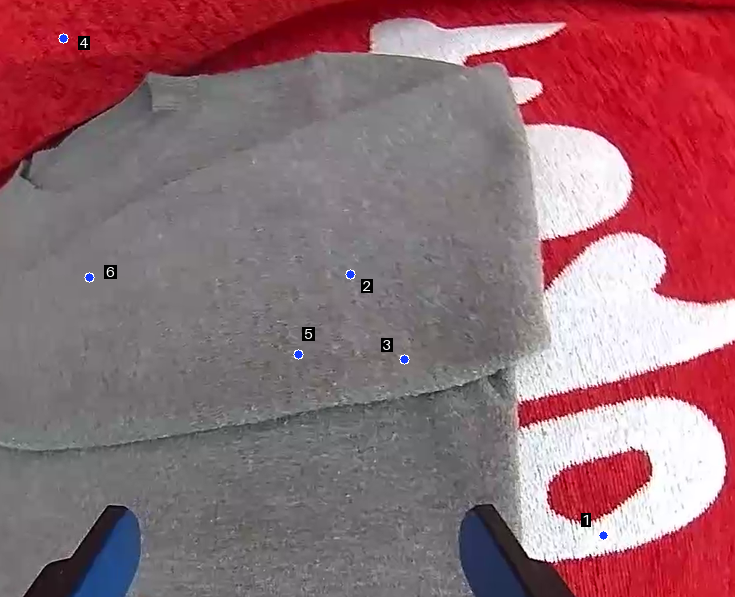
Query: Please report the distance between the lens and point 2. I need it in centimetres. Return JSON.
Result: {"result_cm": 20.2}
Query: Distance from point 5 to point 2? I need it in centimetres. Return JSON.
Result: {"result_cm": 3.9}
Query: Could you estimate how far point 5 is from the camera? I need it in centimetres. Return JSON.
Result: {"result_cm": 19.4}
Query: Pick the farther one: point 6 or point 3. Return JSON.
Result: {"result": "point 6"}
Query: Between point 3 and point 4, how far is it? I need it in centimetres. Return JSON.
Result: {"result_cm": 25.3}
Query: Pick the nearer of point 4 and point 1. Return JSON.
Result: {"result": "point 1"}
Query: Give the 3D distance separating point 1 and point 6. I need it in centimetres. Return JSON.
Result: {"result_cm": 27.1}
